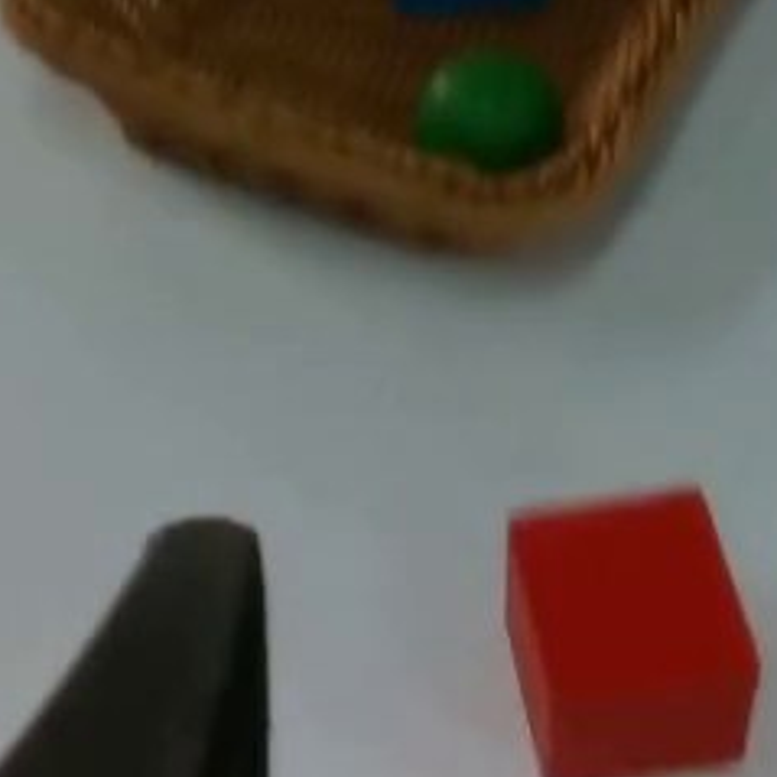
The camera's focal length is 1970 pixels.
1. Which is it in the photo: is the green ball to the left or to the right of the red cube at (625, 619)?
left
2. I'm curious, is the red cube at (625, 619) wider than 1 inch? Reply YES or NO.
YES
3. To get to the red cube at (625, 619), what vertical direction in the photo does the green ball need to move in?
down
